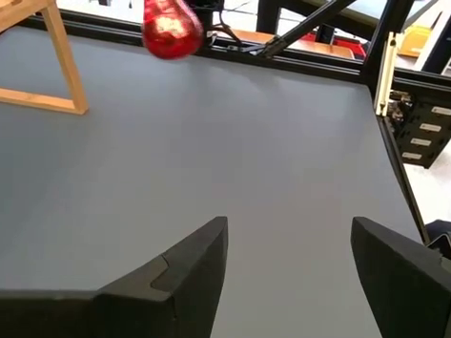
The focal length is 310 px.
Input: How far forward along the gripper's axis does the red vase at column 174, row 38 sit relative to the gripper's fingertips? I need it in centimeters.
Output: 26.7
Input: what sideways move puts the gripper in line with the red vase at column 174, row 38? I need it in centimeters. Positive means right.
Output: -10.5
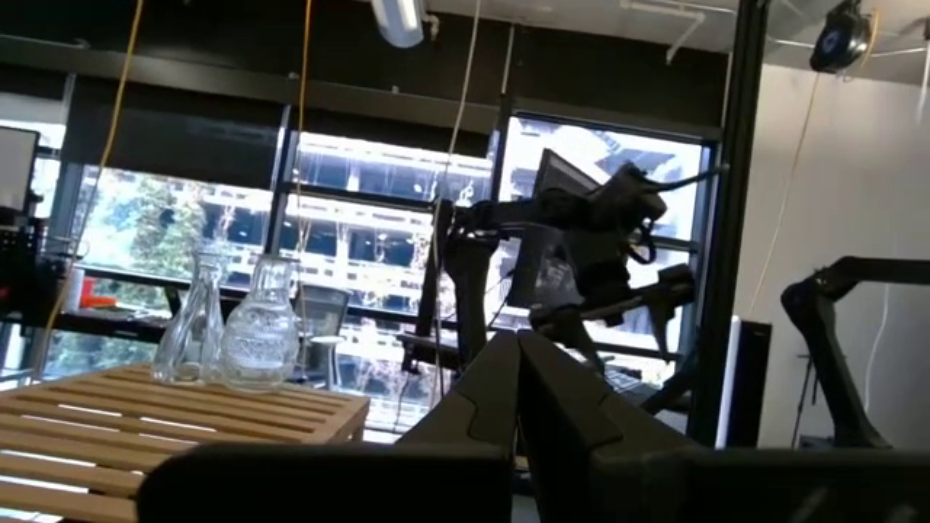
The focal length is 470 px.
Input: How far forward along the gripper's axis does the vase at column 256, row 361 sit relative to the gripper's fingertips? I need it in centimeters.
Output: 29.1
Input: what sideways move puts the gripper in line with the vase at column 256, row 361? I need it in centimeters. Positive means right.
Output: -21.4
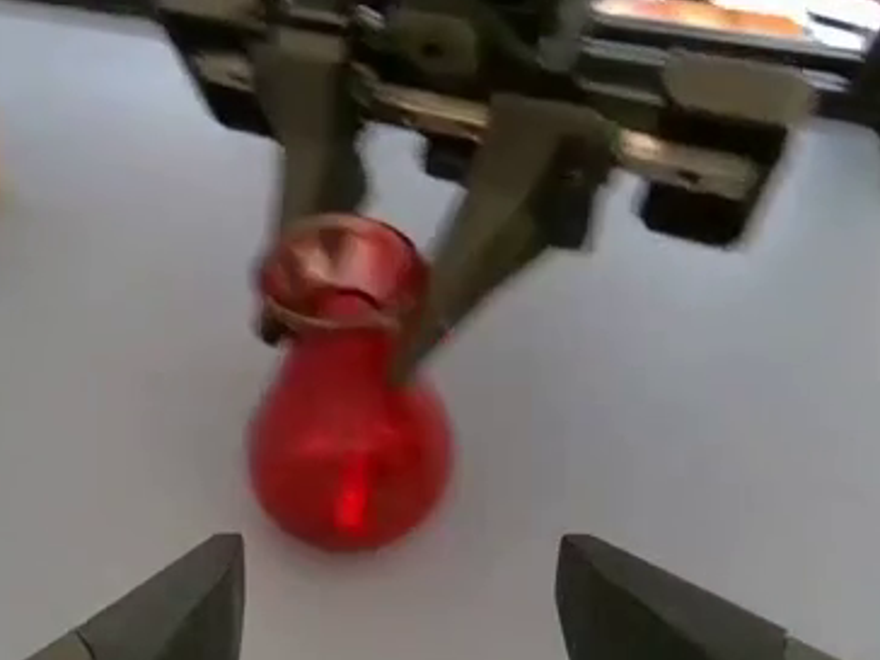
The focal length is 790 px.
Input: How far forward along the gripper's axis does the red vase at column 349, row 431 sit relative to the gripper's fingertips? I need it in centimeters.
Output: 9.6
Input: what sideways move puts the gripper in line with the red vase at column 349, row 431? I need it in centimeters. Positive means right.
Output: -0.4
